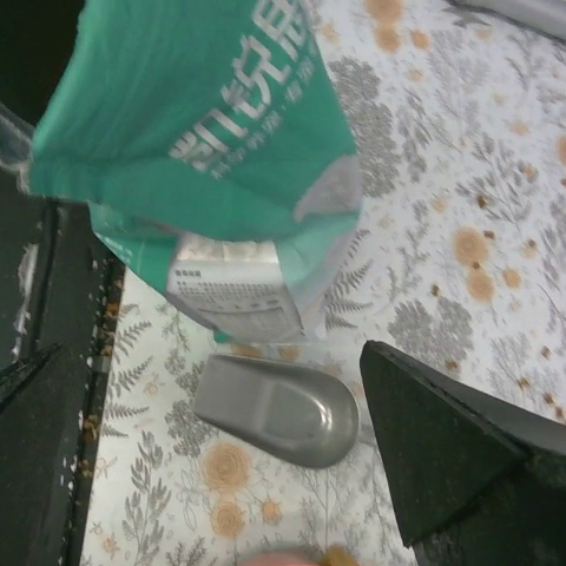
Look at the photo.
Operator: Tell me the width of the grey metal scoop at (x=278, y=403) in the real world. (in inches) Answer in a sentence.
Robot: Measured across, the grey metal scoop at (x=278, y=403) comes to 3.1 in.
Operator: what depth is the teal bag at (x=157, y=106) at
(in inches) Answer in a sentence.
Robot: The distance from the camera to the teal bag at (x=157, y=106) is 5.0 in.
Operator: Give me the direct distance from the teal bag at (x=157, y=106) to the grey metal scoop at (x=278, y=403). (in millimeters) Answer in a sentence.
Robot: The distance separating the teal bag at (x=157, y=106) and the grey metal scoop at (x=278, y=403) is roughly 355 mm.
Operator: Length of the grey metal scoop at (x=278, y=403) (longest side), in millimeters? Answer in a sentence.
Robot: From one end to the other, the grey metal scoop at (x=278, y=403) is roughly 147 mm.
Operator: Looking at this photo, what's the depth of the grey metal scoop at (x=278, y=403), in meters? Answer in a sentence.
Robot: The camera sees the grey metal scoop at (x=278, y=403) at a depth of 0.444 m.
